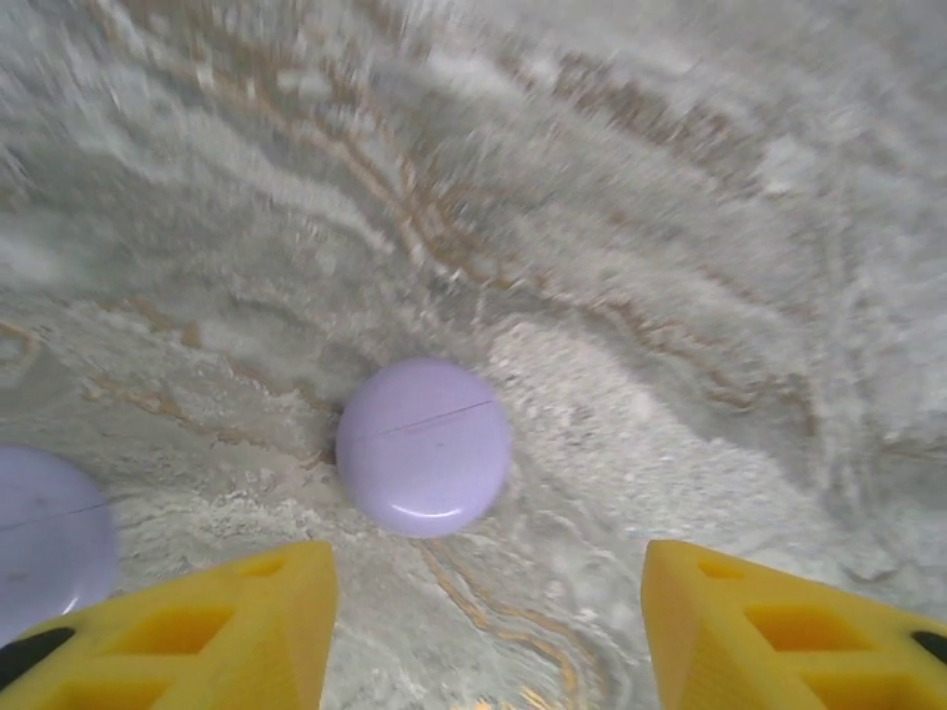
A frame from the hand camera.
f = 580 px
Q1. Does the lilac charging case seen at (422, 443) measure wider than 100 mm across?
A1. Nope

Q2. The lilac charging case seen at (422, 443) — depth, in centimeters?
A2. 15.6 cm

